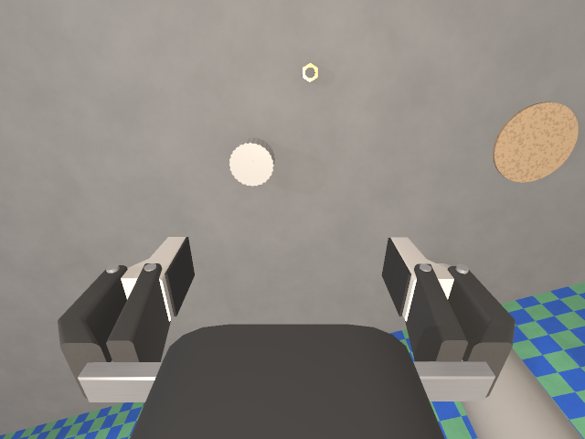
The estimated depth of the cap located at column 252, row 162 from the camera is 34.9 cm.
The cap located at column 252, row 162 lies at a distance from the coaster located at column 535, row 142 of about 33.3 cm.
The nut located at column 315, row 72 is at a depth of 32.8 cm.
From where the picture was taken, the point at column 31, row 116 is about 35.6 cm away.
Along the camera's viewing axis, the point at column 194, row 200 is 40.1 cm out.
